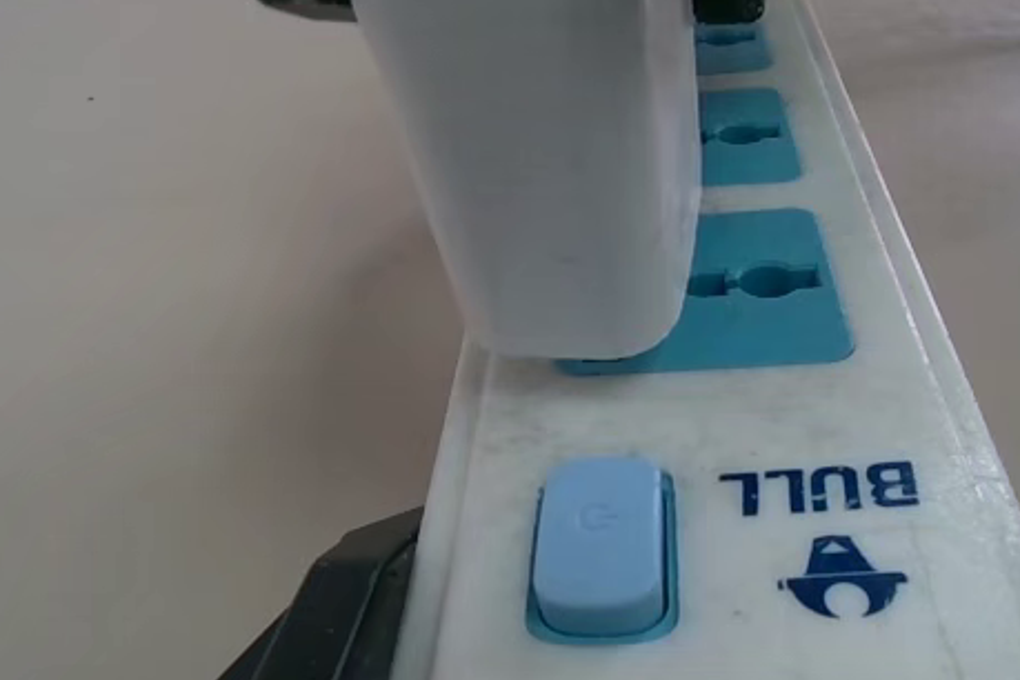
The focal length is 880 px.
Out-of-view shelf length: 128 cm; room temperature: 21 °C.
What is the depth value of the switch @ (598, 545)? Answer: Around 7.2 cm.
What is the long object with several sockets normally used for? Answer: It is used to power several electrical devices from one wall outlet.
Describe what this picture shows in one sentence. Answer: A close-up of a white BULL power strip with teal sockets and a light blue button, partly hidden by a pale grey block-like object, on a plain light surface.
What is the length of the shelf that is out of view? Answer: 128 cm
